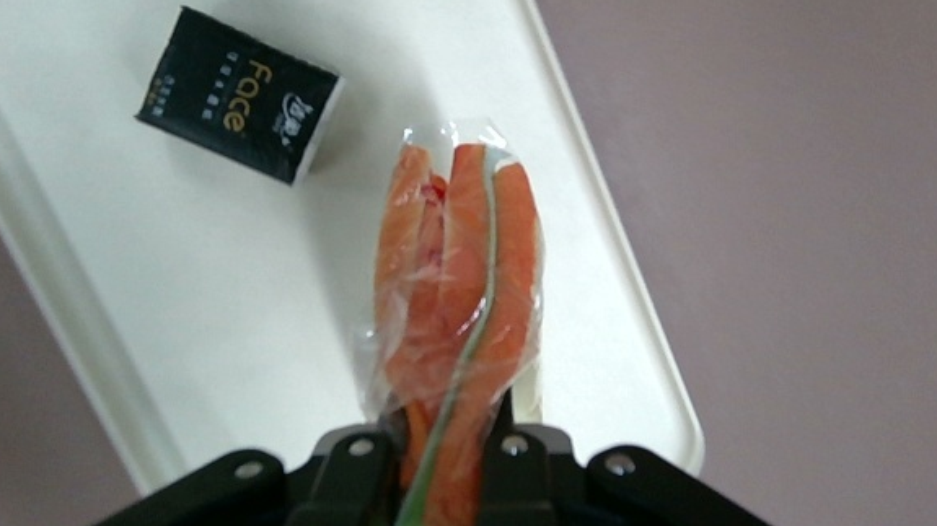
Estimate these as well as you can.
Tell me the distance from the viewpoint to the small black box. If it isn't there, say 'absent'.

The depth is 26.8 centimetres.

